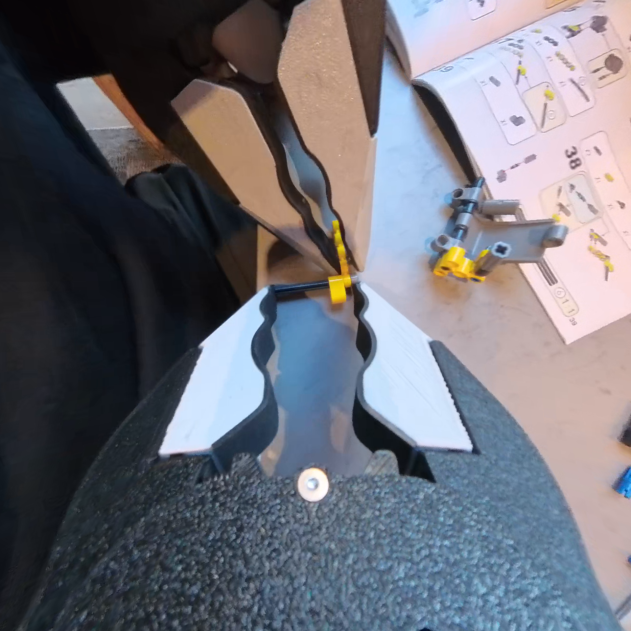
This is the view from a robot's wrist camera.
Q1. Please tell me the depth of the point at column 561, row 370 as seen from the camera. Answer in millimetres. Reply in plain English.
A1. From the viewpoint of this photo, the point at column 561, row 370 is 146 millimetres away.

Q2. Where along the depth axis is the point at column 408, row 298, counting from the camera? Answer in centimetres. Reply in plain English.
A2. Along the camera's viewing axis, the point at column 408, row 298 is 15.3 centimetres out.

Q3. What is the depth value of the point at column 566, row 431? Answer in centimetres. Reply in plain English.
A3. The distance from the camera to the point at column 566, row 431 is 14.3 centimetres.

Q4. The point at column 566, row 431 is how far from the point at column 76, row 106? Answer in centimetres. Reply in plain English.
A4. From the point at column 76, row 106 to the point at column 566, row 431 it is 151.6 centimetres.

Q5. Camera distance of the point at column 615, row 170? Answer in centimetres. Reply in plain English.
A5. The point at column 615, row 170 sits 15.3 centimetres from the camera.

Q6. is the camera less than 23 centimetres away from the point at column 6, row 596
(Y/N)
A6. Y

